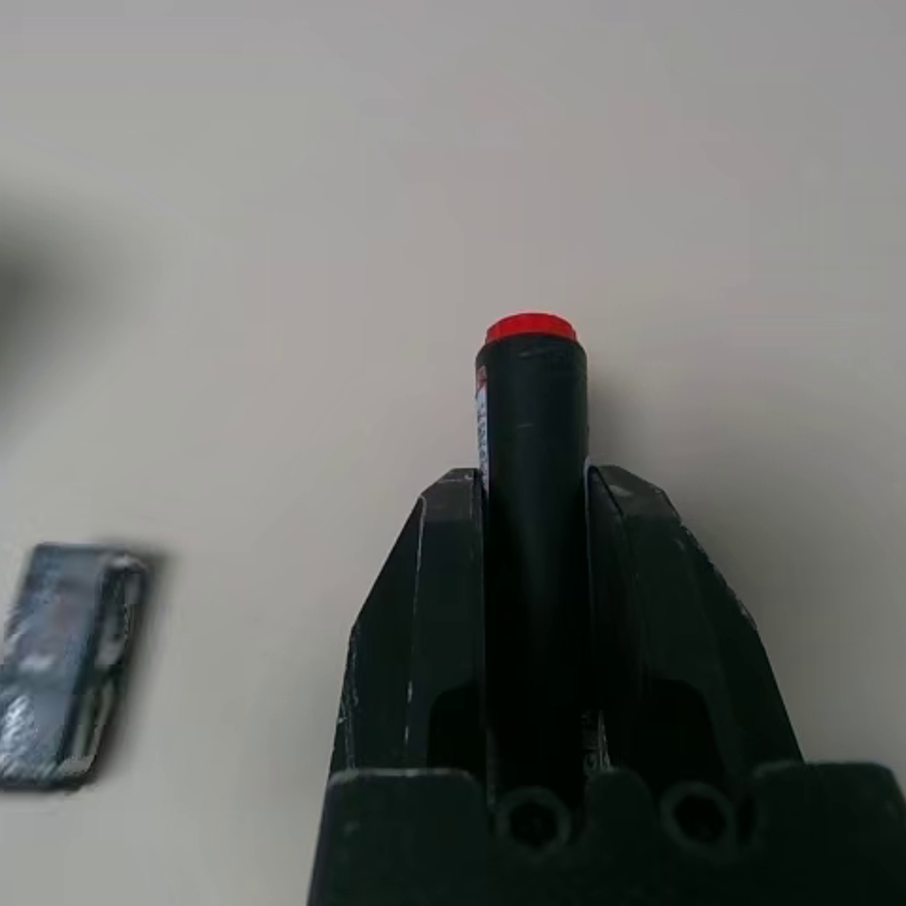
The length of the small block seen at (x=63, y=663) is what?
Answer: 4.4 cm
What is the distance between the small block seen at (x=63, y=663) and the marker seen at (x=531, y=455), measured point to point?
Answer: 9.1 cm
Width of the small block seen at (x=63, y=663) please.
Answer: 2.1 cm
